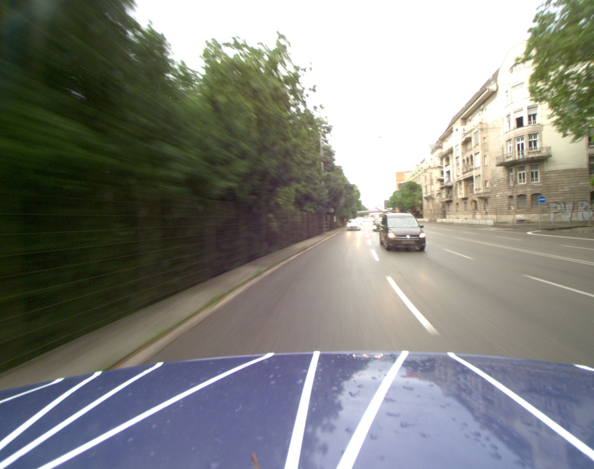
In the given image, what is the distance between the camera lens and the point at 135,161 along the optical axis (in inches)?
151

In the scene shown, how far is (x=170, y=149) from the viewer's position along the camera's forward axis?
4249mm

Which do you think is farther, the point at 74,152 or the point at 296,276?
the point at 296,276

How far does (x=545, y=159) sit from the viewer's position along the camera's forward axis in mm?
27552

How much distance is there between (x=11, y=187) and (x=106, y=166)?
878mm

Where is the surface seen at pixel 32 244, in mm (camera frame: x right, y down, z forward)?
(-3339, 121, 3623)

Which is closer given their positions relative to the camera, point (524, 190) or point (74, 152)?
point (74, 152)

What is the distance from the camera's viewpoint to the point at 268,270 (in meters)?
8.25

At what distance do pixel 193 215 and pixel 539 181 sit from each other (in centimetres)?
3829

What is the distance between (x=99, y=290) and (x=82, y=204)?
5.72 feet

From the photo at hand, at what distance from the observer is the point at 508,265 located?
8.12 meters

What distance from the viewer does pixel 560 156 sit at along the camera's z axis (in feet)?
88.8

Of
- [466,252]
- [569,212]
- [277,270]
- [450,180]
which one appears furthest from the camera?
[450,180]

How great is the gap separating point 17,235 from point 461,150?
5307 centimetres

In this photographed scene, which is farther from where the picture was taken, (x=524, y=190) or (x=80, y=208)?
(x=524, y=190)

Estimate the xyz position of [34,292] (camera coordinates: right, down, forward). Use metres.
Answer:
(-3.46, 0.76, 3.81)

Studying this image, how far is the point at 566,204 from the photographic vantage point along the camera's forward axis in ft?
89.4

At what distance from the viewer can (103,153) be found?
131 inches

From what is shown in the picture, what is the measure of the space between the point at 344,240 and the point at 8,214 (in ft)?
58.3

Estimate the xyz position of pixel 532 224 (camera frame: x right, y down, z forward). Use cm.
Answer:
(2719, -117, 2802)

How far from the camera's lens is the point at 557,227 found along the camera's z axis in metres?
22.6

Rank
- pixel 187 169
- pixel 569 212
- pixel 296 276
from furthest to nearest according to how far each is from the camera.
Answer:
pixel 569 212 → pixel 296 276 → pixel 187 169

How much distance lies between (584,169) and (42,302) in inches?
1687
